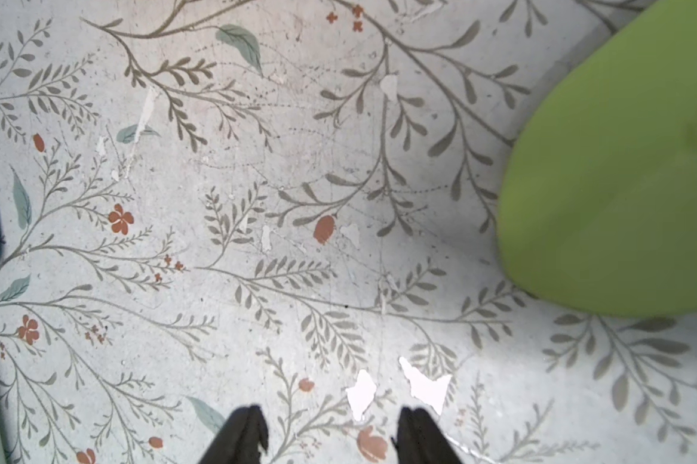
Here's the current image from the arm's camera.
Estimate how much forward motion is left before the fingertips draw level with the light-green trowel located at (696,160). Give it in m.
About 0.046 meters.
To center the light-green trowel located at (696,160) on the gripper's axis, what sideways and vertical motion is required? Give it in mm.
Shift 103 millimeters right and 46 millimeters up.
